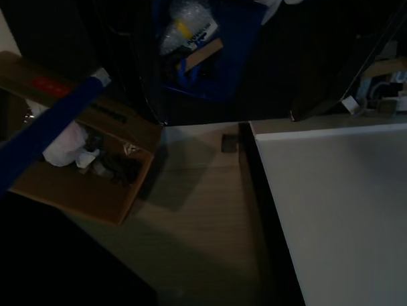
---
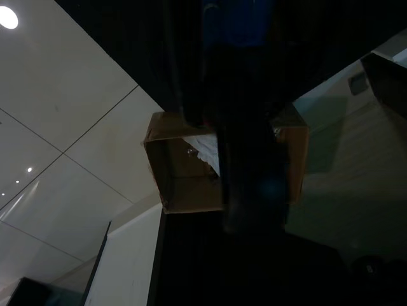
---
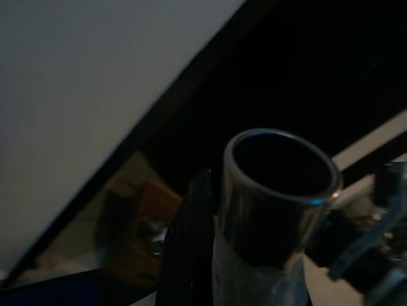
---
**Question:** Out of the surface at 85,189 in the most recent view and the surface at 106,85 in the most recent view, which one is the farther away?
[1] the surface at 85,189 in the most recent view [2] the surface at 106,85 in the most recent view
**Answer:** [1] the surface at 85,189 in the most recent view

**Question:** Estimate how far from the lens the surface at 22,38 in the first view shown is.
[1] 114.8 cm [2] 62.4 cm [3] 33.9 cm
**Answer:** [2] 62.4 cm

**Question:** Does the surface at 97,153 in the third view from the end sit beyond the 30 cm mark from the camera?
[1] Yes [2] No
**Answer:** [1] Yes

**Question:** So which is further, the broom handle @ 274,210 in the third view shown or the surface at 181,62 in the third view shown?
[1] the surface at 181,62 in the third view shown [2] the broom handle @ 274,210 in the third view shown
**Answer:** [1] the surface at 181,62 in the third view shown

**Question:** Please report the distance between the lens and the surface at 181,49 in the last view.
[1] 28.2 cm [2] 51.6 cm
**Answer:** [1] 28.2 cm

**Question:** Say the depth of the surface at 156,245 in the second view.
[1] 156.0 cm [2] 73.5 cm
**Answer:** [2] 73.5 cm

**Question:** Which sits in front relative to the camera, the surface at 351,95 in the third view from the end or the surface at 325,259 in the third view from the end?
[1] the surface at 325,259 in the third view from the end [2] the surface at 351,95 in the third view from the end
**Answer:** [1] the surface at 325,259 in the third view from the end

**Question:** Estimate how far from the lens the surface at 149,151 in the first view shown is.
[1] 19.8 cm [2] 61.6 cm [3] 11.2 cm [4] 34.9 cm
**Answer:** [2] 61.6 cm

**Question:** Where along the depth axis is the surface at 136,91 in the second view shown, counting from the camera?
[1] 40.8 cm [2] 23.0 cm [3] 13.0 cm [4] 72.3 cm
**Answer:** [4] 72.3 cm

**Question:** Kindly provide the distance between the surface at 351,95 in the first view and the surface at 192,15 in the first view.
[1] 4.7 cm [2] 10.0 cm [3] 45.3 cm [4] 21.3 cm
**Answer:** [3] 45.3 cm

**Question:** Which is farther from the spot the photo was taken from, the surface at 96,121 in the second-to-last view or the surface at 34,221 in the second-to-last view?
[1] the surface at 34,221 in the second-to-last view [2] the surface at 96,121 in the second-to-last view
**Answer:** [1] the surface at 34,221 in the second-to-last view

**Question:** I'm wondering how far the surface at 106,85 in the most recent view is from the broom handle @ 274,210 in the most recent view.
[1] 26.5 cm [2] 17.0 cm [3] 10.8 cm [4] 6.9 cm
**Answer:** [1] 26.5 cm

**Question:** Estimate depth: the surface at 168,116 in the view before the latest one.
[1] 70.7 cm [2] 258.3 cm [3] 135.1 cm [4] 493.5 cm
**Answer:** [1] 70.7 cm

